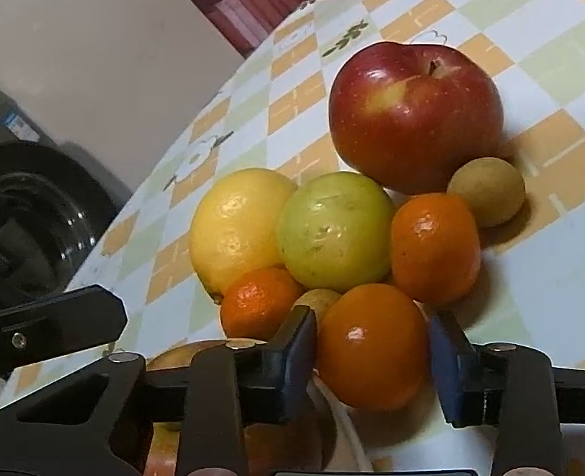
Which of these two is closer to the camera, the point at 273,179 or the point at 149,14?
the point at 273,179

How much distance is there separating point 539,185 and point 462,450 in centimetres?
10.1

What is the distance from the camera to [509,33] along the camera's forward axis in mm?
262

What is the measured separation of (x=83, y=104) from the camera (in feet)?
4.114

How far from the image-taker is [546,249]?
6.40 inches

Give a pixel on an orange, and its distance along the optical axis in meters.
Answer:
(373, 343), 0.134 meters

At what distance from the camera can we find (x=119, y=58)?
1.178 metres

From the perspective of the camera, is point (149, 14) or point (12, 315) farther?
point (149, 14)

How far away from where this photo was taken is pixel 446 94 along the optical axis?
0.587 ft

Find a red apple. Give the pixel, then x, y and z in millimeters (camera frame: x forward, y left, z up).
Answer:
[415, 116], at (180, -42, 42)

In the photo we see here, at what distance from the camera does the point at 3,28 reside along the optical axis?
3.693 feet

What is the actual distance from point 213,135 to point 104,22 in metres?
0.832

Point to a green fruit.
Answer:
(336, 239)

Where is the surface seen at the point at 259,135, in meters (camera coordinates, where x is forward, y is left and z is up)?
(0.407, 0.026, 0.078)

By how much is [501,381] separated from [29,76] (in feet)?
4.533

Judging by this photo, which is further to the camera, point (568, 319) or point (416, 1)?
point (416, 1)

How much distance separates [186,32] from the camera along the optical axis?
3.698ft

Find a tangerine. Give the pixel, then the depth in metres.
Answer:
(436, 246), 0.155 metres

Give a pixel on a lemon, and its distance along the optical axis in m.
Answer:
(235, 228), 0.226 m

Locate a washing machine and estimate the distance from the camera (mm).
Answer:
(15, 235), 1195 mm

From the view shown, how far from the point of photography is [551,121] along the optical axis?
0.198 meters

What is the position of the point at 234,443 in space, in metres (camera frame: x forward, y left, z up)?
(0.071, 0.009, -0.029)

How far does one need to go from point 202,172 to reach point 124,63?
0.884 meters
